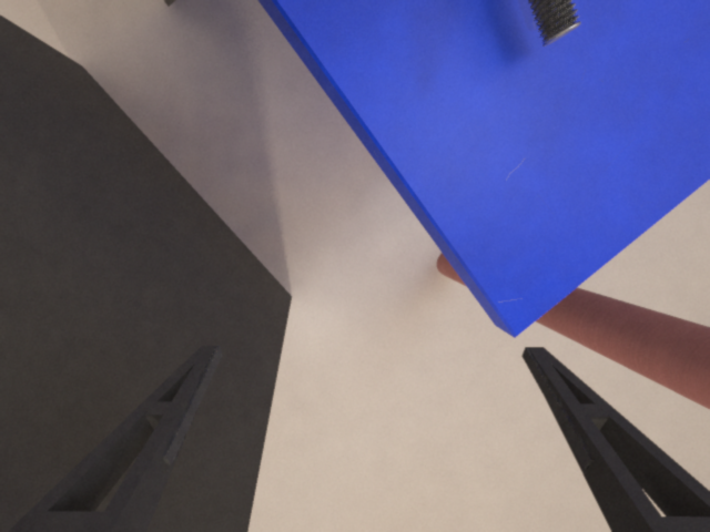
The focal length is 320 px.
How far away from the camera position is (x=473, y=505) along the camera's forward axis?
4.196 ft

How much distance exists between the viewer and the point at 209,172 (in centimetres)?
92.1

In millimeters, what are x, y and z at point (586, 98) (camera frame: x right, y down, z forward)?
(156, -113, 215)

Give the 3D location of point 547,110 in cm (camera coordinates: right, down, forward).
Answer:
(12.9, -10.4, 21.3)

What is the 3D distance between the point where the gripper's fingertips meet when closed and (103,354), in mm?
295

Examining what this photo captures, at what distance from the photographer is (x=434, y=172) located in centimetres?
20.9

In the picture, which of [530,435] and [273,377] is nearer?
[273,377]

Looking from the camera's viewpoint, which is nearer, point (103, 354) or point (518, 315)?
point (518, 315)

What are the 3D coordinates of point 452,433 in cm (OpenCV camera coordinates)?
(36.7, 63.5, 120.2)

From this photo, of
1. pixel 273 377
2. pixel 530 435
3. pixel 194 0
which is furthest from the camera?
pixel 530 435

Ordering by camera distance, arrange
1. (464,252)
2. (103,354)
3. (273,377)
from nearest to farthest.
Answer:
1. (464,252)
2. (103,354)
3. (273,377)

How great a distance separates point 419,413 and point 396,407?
9.6 centimetres

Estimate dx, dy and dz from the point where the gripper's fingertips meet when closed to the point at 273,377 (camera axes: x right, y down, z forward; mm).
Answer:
(-140, 157, 423)

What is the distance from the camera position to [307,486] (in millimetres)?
1155

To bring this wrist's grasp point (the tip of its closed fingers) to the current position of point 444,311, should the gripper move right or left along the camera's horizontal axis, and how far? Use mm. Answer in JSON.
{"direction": "right", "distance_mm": 305}

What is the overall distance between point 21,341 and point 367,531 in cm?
142.2

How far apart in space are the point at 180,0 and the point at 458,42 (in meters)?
0.998

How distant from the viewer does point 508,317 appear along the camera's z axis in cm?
23.7

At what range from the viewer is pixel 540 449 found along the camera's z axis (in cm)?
127.6

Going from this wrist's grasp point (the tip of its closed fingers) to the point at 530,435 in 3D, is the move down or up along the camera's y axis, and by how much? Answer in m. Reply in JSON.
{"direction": "down", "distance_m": 0.640}

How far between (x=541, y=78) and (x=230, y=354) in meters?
0.468

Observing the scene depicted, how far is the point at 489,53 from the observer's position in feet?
0.659

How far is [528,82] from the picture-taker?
8.17 inches

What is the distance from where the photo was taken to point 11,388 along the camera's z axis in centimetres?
20.6

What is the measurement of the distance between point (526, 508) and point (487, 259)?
1.612 metres
